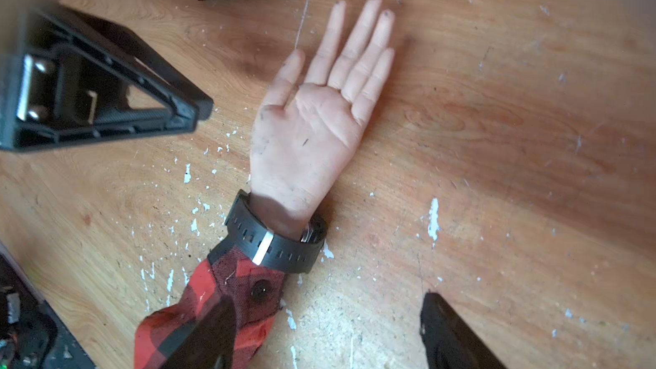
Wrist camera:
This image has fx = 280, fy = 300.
how much to nudge the hand left or right for the watch at <274, 252>
a: 3.7 centimetres left
b: 3.7 centimetres right

a

In this wrist-cam shot, is the red-checked sleeve at <235, 277> on the left or the right side of the fingers?
a: left
b: right

a

Tell me how much farther the gripper must advance to line up with the red-checked sleeve at <235, 277>.
a: 14.0 centimetres
b: 3.8 centimetres
c: 7.3 centimetres

c

how far ahead of the gripper tips is the watch at <274, 252> along its axis
a: 5.2 centimetres
b: 7.7 centimetres

b

